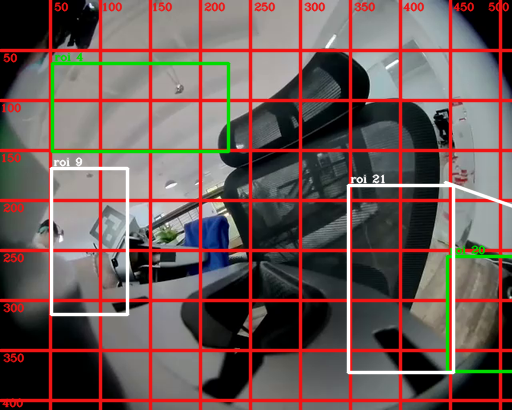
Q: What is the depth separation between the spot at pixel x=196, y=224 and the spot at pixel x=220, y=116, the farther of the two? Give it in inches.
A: 133.7
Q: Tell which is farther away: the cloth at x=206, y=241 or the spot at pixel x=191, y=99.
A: spot at pixel x=191, y=99
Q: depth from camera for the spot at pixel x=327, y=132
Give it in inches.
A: 7.6
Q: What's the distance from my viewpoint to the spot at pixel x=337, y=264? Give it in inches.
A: 9.0
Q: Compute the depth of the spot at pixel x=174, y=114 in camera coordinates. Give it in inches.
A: 102.0
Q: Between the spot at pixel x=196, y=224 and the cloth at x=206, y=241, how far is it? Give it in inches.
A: 1.4
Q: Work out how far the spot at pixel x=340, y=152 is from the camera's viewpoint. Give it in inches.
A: 7.5
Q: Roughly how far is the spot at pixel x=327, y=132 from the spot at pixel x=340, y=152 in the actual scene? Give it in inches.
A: 1.7
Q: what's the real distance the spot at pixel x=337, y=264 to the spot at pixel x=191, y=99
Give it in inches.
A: 164.5
